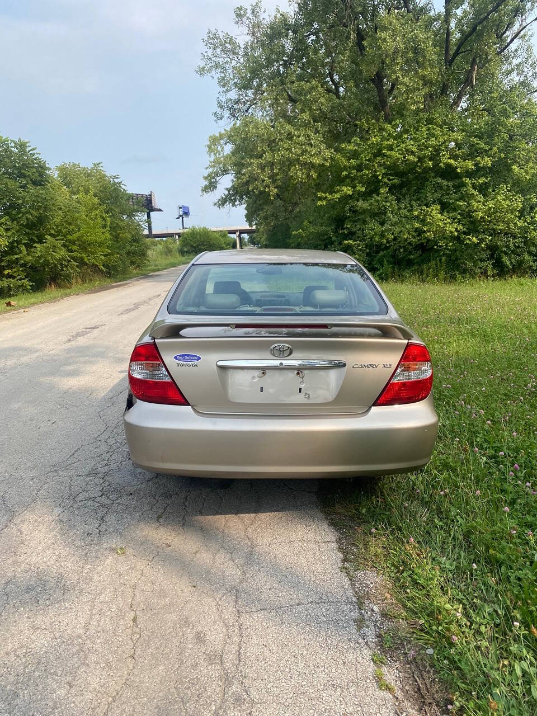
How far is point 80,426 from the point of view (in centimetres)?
452

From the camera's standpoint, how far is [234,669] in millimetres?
1901

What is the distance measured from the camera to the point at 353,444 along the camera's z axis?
2580 millimetres

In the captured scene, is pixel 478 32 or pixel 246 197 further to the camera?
pixel 246 197

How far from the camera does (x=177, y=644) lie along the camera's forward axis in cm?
203

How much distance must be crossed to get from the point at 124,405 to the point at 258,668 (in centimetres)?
358

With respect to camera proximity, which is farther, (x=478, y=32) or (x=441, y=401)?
(x=478, y=32)

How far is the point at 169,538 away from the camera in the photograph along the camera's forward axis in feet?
9.23

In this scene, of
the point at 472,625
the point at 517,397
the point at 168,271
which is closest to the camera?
the point at 472,625

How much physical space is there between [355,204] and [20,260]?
1165 centimetres

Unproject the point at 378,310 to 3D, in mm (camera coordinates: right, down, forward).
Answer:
(703, -306, 3107)

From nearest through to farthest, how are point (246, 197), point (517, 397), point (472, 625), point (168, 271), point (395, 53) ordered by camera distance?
point (472, 625) < point (517, 397) < point (395, 53) < point (246, 197) < point (168, 271)

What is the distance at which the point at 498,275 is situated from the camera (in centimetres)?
1628

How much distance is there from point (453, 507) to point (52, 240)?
57.5 feet

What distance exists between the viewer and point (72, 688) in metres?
1.83

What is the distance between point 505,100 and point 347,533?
17.2 metres

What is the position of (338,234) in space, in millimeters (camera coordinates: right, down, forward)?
(2684, -4715, 18562)

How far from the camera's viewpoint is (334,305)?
316 cm

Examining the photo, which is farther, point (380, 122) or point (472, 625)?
point (380, 122)

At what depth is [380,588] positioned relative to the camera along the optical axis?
236cm

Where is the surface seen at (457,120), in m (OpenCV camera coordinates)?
(6.14, -7.70, 15.74)

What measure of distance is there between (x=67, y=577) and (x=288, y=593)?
1.13 metres

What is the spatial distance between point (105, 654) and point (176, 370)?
131 cm
